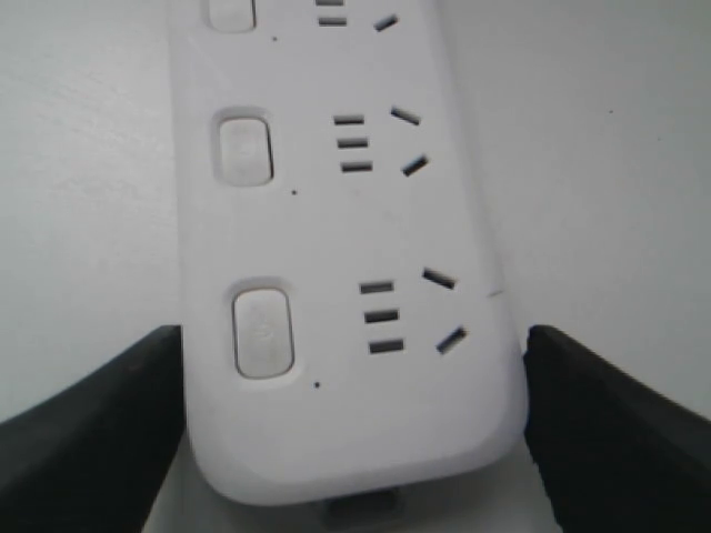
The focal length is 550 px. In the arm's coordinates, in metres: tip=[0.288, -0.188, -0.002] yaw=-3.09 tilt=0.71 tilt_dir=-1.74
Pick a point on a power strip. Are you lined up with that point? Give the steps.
Power strip: pixel (353, 365)
Going straight down, the gripper lands at: (361, 387)
Gap right in the image ≈ -0.004 m
Gap up in the image ≈ 0.003 m
Image right, in the arm's axes = (cos(yaw), sin(yaw)) = (cos(-3.09), sin(-3.09)) = (-0.999, -0.052)
Image up, in the arm's axes = (-sin(yaw), cos(yaw)) = (0.052, -0.999)
Move = gap right · image right + gap up · image up = -0.004 · (-0.999, -0.052) + 0.003 · (0.052, -0.999) = (0.004, -0.003) m
New position = tip + move = (0.288, -0.188) + (0.004, -0.003) = (0.292, -0.191) m
Distance to move = √(0.004² + (-0.003)²) = 0.005 m
Lined up (within 0.02 m)? 0.005 < 0.02, so yes
